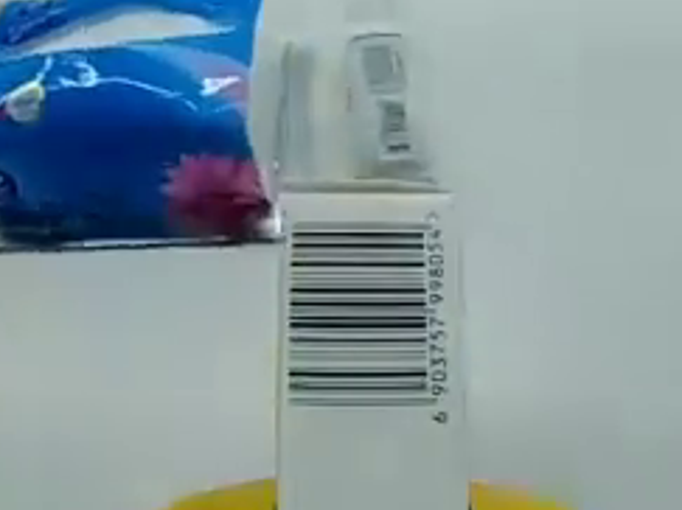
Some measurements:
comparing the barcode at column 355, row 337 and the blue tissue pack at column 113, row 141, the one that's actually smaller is the barcode.
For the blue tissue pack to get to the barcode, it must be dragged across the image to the right.
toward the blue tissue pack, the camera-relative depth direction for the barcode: farther
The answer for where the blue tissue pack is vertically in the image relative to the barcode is up.
